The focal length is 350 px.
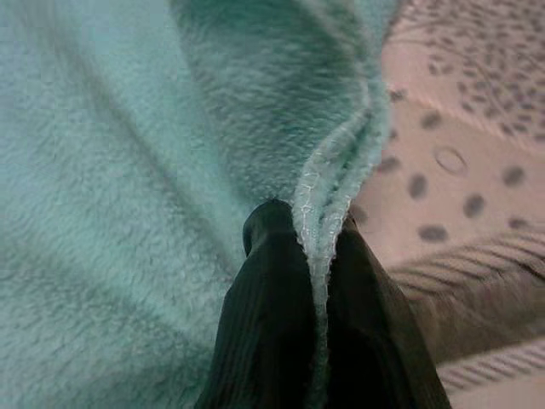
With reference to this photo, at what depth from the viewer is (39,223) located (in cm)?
9.0

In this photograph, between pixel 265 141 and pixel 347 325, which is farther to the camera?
pixel 265 141

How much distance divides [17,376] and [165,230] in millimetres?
43

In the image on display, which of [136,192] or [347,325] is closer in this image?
[347,325]

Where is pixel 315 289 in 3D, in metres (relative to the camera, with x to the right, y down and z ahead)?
(0.008, 0.016, 0.063)

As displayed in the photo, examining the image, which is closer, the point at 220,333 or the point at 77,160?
the point at 220,333

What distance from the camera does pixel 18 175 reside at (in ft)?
0.305

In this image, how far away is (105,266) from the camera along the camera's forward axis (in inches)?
3.40

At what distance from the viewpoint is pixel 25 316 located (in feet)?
0.266

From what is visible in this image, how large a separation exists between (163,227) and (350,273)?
4.9cm

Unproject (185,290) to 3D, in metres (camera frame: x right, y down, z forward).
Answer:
(-0.021, 0.021, 0.083)

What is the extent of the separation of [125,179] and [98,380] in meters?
0.047

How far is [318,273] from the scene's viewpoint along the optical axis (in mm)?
63

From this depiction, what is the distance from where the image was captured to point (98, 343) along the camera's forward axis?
78 mm

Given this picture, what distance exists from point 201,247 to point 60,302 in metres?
0.035

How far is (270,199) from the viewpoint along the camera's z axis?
78 mm

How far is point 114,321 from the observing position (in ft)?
0.264

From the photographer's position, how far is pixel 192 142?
0.091 m

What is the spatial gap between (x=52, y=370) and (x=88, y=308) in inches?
0.55

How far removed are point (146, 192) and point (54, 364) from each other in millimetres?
43

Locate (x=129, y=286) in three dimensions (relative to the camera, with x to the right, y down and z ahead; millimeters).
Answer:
(-34, 21, 84)
